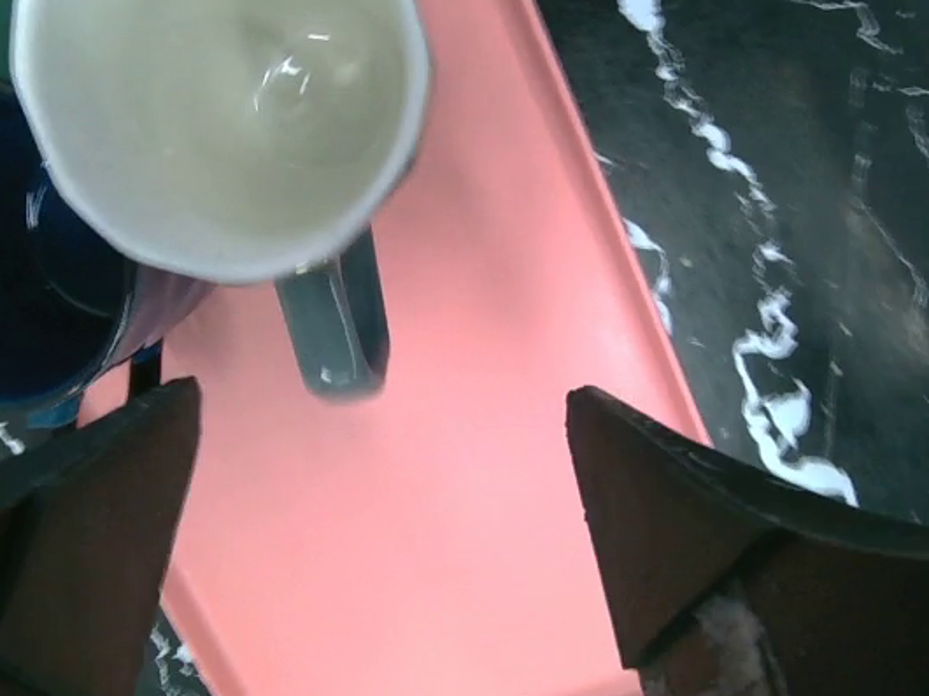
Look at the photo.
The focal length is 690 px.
Prompt: How much does the wrist need to advance for the fingertips to be even with the mug near (167, 92)?
Response: 1.4 in.

Prompt: The mug near (167, 92) — left of the gripper or not?
Response: Yes.

